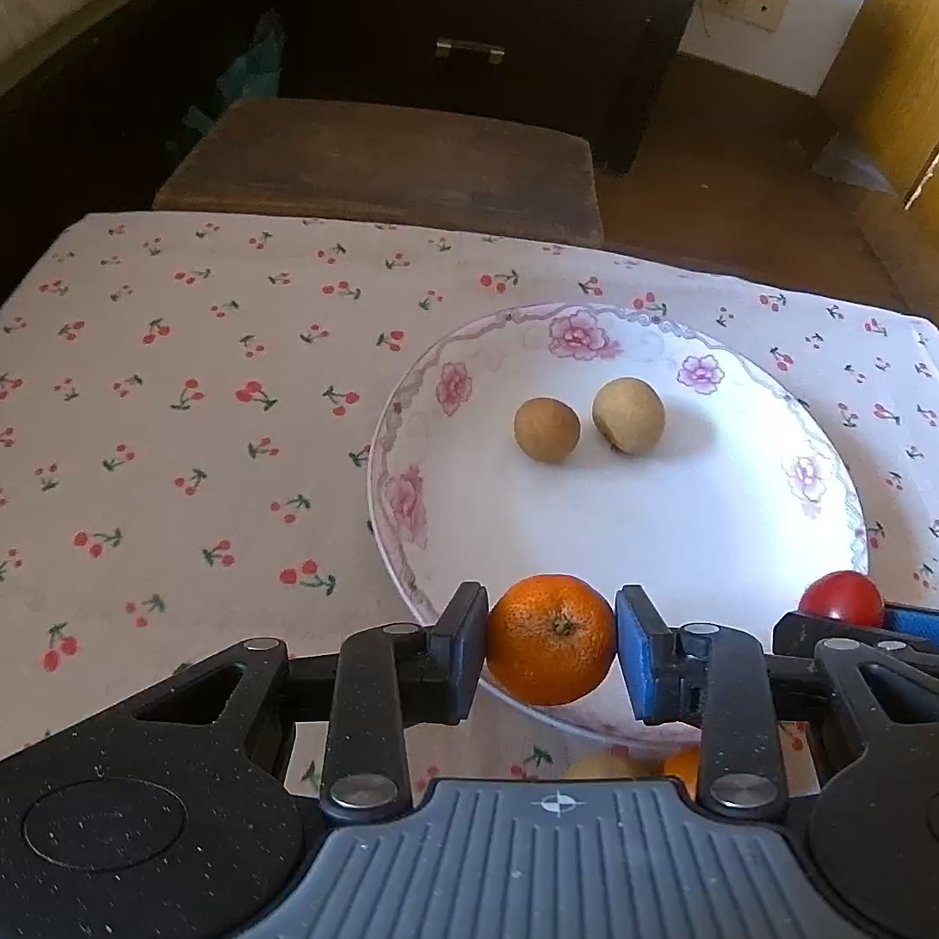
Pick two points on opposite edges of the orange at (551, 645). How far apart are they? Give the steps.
Physical size ≈ 3.0 cm
Edges: (551, 575), (551, 705)
Apparent size = 705 − 575 = 130 px
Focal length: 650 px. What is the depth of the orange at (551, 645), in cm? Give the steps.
Depth = focal length × physical size / apparent size = 650 × 3.0 / 130 = 15.0 cm
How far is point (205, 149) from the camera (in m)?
0.349
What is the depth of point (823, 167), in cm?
116.8
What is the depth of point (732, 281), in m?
0.368
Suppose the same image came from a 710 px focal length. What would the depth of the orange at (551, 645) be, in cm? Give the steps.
Depth = focal length × physical size / apparent size = 710 × 3.0 / 130 = 16.4 cm
